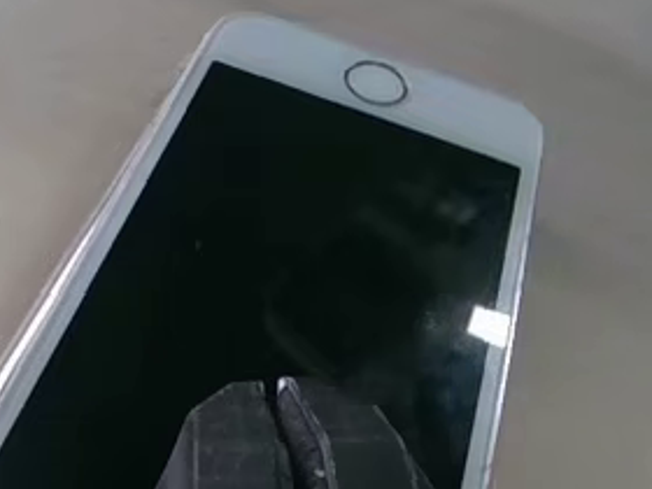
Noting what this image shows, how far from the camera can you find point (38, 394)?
10.4 centimetres

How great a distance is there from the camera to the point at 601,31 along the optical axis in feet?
0.70

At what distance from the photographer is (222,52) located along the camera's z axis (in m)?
0.15

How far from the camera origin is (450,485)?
0.11 m

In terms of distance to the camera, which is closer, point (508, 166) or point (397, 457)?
point (397, 457)

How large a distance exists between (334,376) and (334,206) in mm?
31

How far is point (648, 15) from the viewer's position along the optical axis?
0.23m

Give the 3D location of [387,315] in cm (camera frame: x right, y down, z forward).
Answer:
(0.8, 1.0, 12.9)

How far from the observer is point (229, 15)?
0.16 metres

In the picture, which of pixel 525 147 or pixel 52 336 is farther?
pixel 525 147

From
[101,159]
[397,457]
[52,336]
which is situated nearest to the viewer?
[397,457]

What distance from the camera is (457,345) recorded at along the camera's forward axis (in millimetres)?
129

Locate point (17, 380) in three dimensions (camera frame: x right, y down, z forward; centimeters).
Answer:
(-3.6, 1.6, 10.3)

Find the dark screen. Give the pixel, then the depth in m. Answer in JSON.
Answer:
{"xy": [245, 310], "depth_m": 0.121}

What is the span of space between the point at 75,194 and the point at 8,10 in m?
0.05

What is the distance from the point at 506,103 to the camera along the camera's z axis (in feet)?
0.53

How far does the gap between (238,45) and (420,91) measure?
3.1 cm

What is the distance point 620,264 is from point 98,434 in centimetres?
9.5
